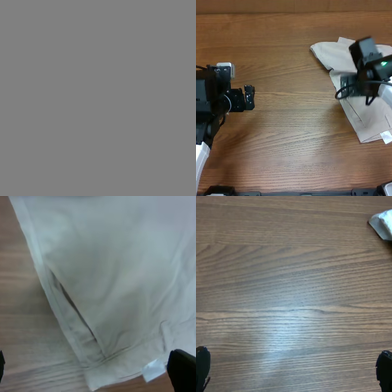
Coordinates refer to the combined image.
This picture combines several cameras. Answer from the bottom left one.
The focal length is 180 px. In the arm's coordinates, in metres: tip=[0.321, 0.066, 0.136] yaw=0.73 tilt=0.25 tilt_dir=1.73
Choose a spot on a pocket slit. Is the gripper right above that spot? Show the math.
Pocket slit: pixel (67, 297)
Spot straight below the gripper: (70, 295)
Gap right in the image ≈ -0.005 m
Gap up in the image ≈ -0.002 m
Image right, in the arm's axes = (cos(yaw), sin(yaw)) = (cos(0.73), sin(0.73)) = (0.745, 0.667)
Image up, in the arm's axes = (-sin(yaw), cos(yaw)) = (-0.667, 0.745)
Move = gap right * image right + gap up * image up = -0.005 * (0.745, 0.667) + (-0.002) * (-0.667, 0.745) = (-0.002, -0.005) m
New position = tip + move = (0.321, 0.066) + (-0.002, -0.005) = (0.319, 0.061) m
Length of the move = sqrt((-0.002)^2 + (-0.005)^2) = 0.005 m
Lined up (within 0.02 m)? 0.005 < 0.02, so yes
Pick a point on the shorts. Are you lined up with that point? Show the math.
Shorts: pixel (141, 267)
Spot straight below the gripper: (70, 295)
Gap right in the image ≈ 0.098 m
Gap up in the image ≈ 0.037 m
Image right, in the arm's axes = (cos(yaw), sin(yaw)) = (cos(0.73), sin(0.73)) = (0.745, 0.667)
Image up, in the arm's axes = (-sin(yaw), cos(yaw)) = (-0.667, 0.745)
Move = gap right * image right + gap up * image up = 0.098 * (0.745, 0.667) + 0.037 * (-0.667, 0.745) = (0.048, 0.093) m
New position = tip + move = (0.321, 0.066) + (0.048, 0.093) = (0.369, 0.159) m
Length of the move = sqrt(0.048^2 + 0.093^2) = 0.105 m
Lined up (within 0.02 m)? 0.105 >= 0.02, so no
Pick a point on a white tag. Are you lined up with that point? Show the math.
White tag: pixel (152, 370)
Spot straight below the gripper: (70, 295)
Gap right in the image ≈ 0.126 m
Gap up in the image ≈ -0.123 m
Image right, in the arm's axes = (cos(yaw), sin(yaw)) = (cos(0.73), sin(0.73)) = (0.745, 0.667)
Image up, in the arm's axes = (-sin(yaw), cos(yaw)) = (-0.667, 0.745)
Move = gap right * image right + gap up * image up = 0.126 * (0.745, 0.667) + (-0.123) * (-0.667, 0.745) = (0.176, -0.008) m
New position = tip + move = (0.321, 0.066) + (0.176, -0.008) = (0.497, 0.058) m
Length of the move = sqrt(0.176^2 + (-0.008)^2) = 0.176 m
Lined up (within 0.02 m)? 0.176 >= 0.02, so no
